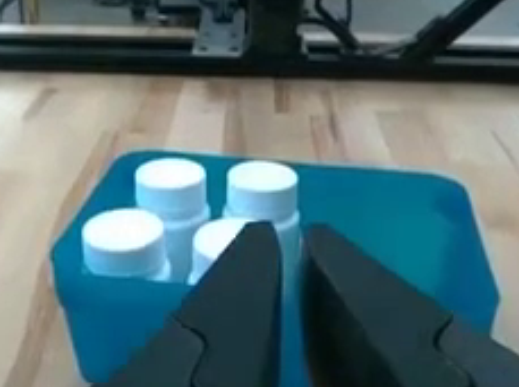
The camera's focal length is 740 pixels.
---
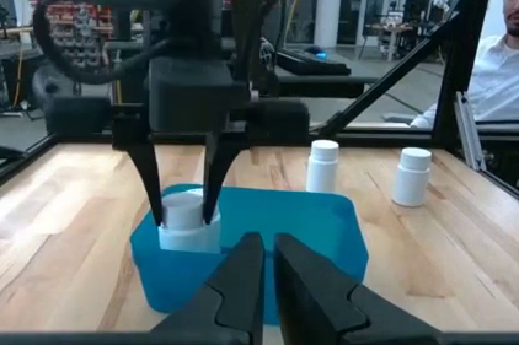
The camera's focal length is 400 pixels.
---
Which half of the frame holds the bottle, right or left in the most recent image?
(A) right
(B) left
A

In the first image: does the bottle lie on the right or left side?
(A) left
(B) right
A

